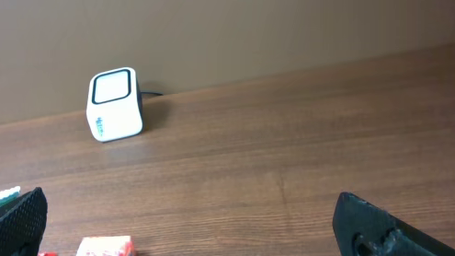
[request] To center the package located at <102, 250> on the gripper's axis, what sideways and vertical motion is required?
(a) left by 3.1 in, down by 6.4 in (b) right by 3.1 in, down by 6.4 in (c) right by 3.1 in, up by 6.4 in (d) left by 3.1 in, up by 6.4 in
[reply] (a)
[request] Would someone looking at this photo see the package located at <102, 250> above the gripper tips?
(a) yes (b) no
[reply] (b)
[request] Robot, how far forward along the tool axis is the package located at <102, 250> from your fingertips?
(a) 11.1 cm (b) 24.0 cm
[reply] (a)
